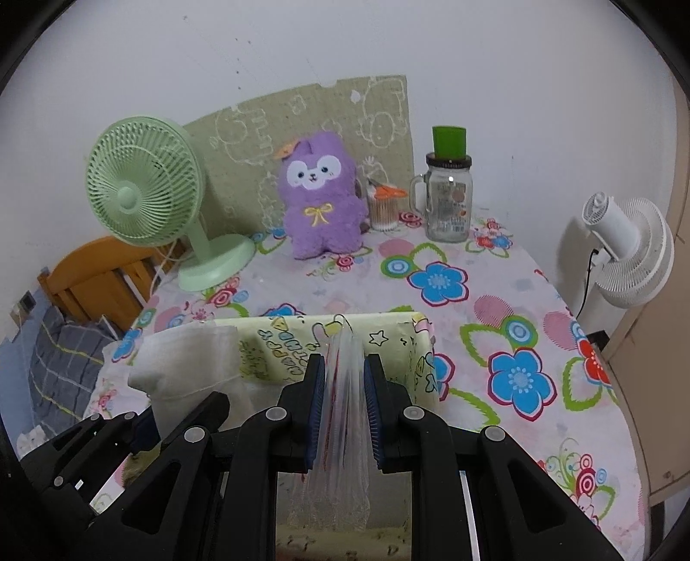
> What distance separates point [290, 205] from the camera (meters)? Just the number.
0.410
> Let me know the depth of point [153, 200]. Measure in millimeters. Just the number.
277
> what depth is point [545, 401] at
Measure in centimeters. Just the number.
18.7
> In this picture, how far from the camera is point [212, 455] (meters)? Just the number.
0.061
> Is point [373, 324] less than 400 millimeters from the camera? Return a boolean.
true
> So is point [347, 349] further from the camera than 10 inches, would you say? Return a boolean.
false
